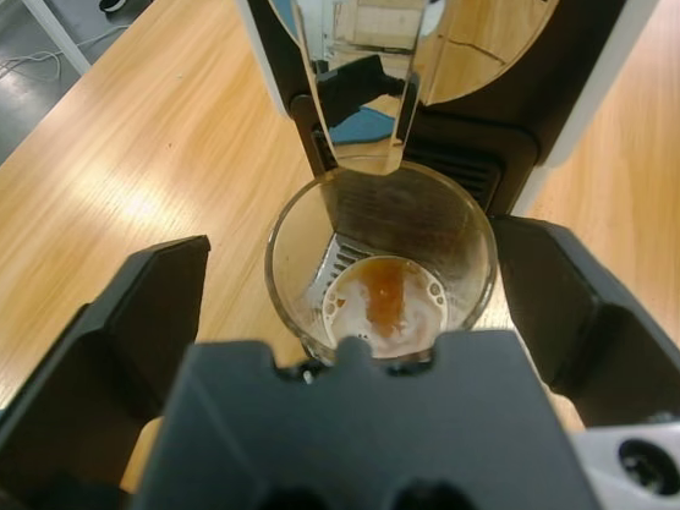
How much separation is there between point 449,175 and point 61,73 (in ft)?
7.315

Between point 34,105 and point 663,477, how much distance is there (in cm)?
223.1

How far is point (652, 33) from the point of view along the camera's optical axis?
0.951 feet

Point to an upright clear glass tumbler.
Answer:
(378, 267)

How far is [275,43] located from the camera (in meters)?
0.109

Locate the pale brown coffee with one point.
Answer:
(382, 301)

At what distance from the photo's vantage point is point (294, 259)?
0.414 ft

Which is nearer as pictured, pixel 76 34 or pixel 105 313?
pixel 105 313

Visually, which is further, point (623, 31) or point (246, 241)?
point (246, 241)

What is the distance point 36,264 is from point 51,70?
206.6 cm

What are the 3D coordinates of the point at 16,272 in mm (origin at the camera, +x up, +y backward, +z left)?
(-13, -266, 236)

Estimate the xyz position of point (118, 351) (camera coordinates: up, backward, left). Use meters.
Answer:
(-0.020, -0.075, 0.046)

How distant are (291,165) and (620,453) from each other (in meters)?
0.261

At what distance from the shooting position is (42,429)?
0.060 metres

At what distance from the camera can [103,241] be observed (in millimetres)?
268

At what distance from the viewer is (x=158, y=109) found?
327 millimetres

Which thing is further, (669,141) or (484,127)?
(669,141)

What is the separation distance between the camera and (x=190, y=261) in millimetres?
107

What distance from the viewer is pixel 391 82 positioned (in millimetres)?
73
